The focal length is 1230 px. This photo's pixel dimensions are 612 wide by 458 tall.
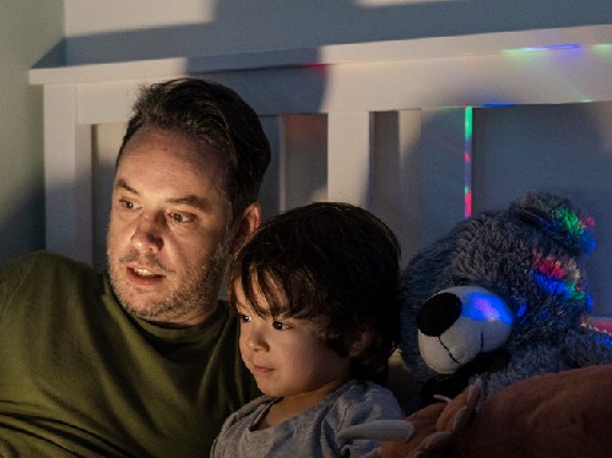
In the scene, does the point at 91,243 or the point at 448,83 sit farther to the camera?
the point at 91,243

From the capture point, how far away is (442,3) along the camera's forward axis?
76.1 inches

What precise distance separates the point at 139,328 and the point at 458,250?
500mm

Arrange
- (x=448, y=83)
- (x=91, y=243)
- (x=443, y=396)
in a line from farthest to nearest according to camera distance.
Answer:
(x=91, y=243), (x=448, y=83), (x=443, y=396)

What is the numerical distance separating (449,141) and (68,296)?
2.01 ft

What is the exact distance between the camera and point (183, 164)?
5.62 ft

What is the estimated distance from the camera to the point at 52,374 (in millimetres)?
1684

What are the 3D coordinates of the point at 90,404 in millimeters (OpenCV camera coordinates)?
(-296, 241, 1669)

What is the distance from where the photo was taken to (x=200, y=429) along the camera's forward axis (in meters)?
1.65

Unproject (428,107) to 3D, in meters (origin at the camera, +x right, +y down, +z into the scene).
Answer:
(0.18, -0.18, 1.85)

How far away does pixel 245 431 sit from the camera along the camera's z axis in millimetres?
1502

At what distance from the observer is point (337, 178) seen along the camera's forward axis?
76.1 inches

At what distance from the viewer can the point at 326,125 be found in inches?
79.7

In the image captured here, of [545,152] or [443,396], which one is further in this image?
[545,152]

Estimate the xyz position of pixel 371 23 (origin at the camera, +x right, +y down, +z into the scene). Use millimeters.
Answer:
(102, -325, 1986)

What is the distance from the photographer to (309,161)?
6.72ft

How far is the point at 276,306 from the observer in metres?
1.44

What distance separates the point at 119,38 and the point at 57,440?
0.86 metres

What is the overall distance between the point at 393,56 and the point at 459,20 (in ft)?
0.43

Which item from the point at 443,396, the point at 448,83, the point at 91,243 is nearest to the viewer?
the point at 443,396

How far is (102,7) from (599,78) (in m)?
0.95

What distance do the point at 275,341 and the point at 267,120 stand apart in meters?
0.66

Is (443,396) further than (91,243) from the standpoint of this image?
No
